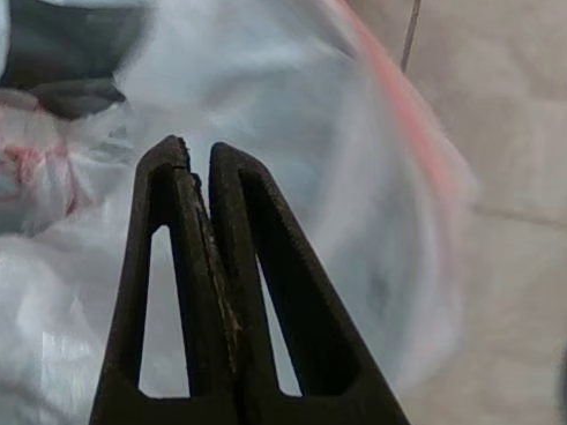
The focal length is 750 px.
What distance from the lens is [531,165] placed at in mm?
488

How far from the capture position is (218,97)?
0.22m

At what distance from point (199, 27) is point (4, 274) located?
181mm

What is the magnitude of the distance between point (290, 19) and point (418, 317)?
3.90 inches

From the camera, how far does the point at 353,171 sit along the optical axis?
0.21 metres

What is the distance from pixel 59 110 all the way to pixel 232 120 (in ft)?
0.58

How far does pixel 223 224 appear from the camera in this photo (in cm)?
10.9

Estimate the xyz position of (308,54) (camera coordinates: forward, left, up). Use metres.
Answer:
(0.207, -0.006, 0.043)

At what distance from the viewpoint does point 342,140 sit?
21.1 cm

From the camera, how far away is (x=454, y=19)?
46.3 cm

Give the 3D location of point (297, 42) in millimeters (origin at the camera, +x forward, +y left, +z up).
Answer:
(206, -3, 47)

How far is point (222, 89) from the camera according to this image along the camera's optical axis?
219mm

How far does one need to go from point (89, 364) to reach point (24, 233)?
0.264ft

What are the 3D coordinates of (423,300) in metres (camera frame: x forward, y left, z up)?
(0.237, -0.041, -0.027)

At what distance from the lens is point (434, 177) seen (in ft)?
0.77

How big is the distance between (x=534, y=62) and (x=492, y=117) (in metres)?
0.04

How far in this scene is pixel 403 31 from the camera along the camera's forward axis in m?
0.47
